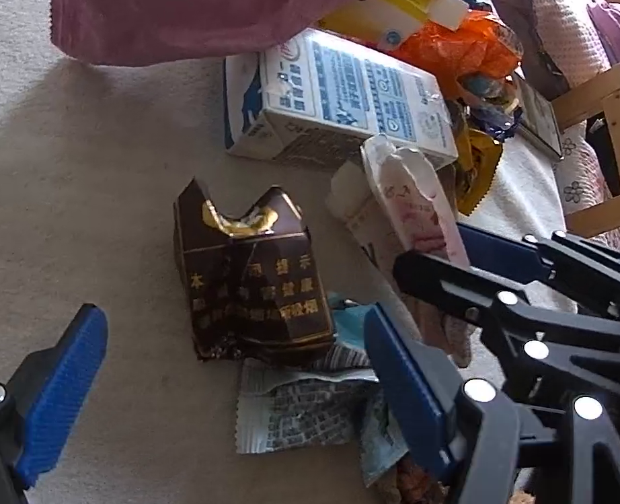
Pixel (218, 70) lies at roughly 174 millimeters from the camera.
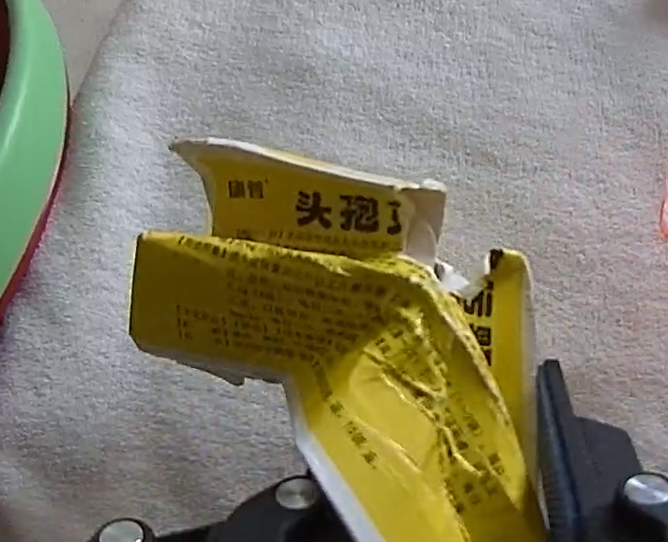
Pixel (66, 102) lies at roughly 193 millimeters from the camera.
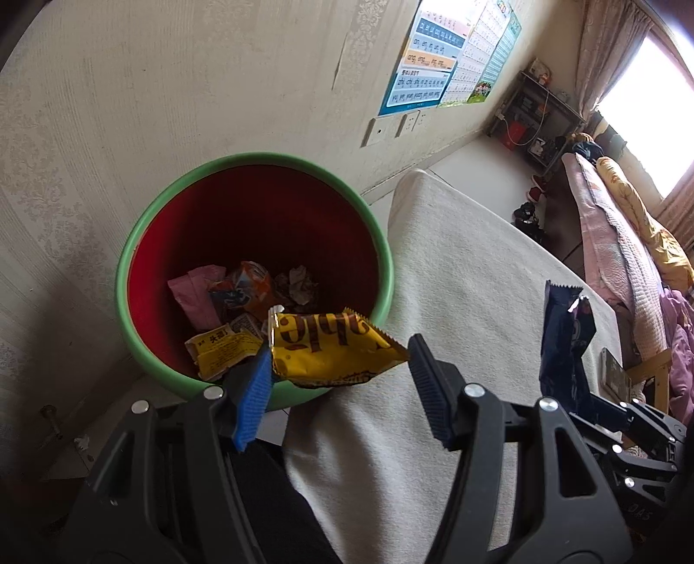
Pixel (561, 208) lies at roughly 1100 millimeters from the camera.
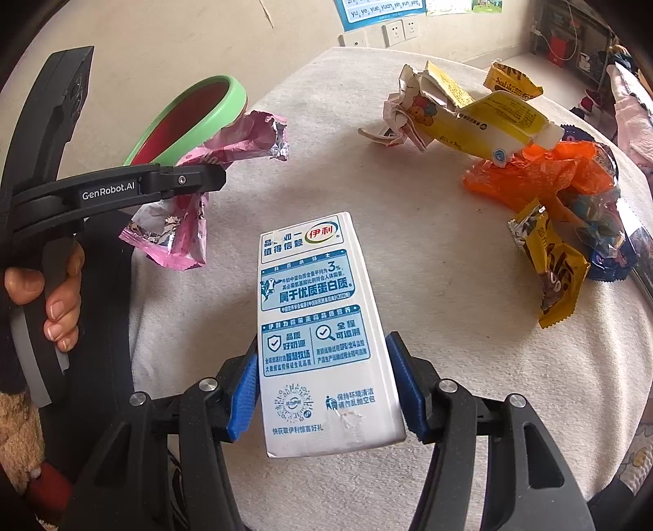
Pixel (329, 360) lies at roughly 88 millimeters from the camera.
